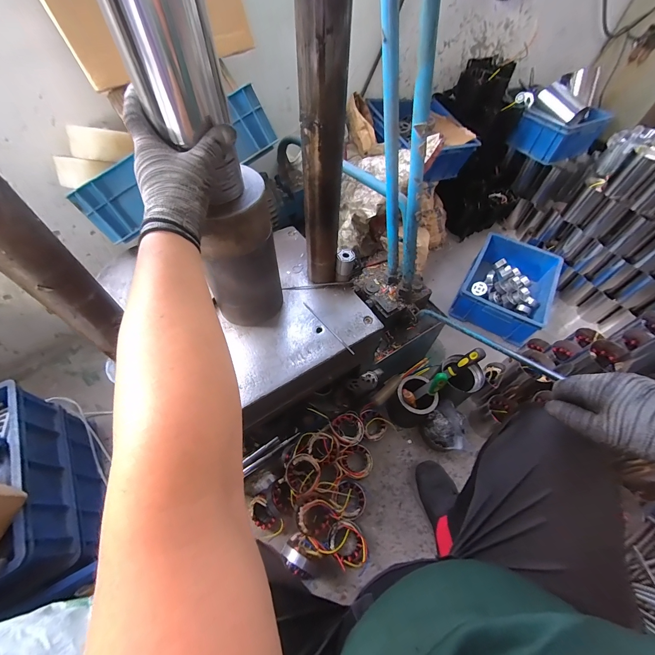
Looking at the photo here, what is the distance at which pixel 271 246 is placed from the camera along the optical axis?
0.518 metres

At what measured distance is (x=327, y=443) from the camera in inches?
30.99

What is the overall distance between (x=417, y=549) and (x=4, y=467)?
93.6 centimetres

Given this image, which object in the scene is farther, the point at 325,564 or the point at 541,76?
the point at 541,76

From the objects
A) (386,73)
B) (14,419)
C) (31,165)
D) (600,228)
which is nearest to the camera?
(386,73)

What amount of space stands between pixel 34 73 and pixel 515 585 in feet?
3.965

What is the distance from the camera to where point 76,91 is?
656 mm

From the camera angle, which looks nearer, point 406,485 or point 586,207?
point 406,485

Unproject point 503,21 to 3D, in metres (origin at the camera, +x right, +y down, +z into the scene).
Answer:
(0.715, -1.245, 1.187)

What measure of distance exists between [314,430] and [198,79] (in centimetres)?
79.0

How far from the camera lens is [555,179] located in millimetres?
1256

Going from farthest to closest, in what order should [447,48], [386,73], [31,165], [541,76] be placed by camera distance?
[541,76]
[447,48]
[31,165]
[386,73]

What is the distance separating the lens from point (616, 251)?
3.384 ft

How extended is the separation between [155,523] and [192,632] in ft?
0.172

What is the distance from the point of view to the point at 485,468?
495mm

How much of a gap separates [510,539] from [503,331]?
0.838 m

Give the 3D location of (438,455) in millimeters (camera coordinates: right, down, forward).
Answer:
(334, 384, 877)

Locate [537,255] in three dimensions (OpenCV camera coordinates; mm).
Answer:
(875, -298, 1214)

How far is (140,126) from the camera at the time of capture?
1.023 feet

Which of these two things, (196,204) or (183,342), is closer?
(183,342)

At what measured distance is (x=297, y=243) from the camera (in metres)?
0.725

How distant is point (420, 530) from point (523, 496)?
1.383 feet

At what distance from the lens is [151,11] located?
257mm
